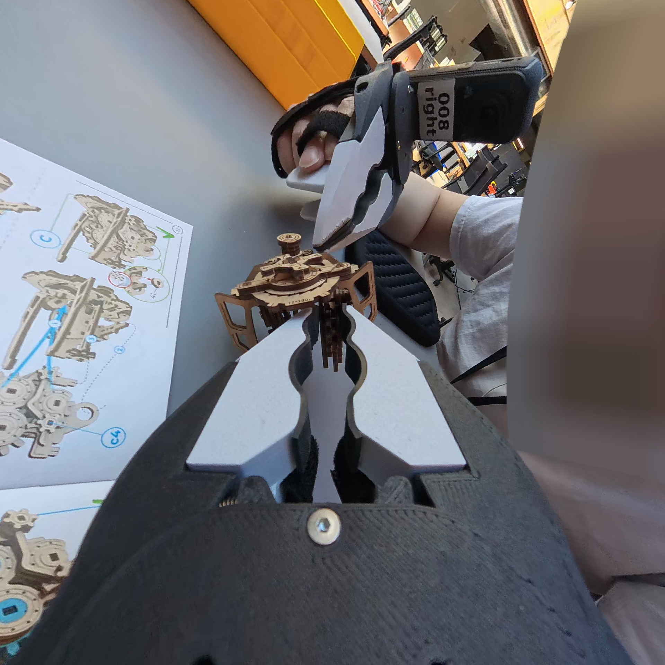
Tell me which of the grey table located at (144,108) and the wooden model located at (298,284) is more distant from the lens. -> The grey table.
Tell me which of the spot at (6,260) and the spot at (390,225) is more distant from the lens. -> The spot at (390,225).
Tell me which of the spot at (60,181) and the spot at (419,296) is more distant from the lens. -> The spot at (419,296).
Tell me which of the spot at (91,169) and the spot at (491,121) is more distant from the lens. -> The spot at (491,121).
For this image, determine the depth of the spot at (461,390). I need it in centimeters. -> 35.5 centimetres.
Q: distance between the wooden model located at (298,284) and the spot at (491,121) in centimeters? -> 19.3 centimetres.
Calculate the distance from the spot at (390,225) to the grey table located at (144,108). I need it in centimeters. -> 32.1 centimetres.
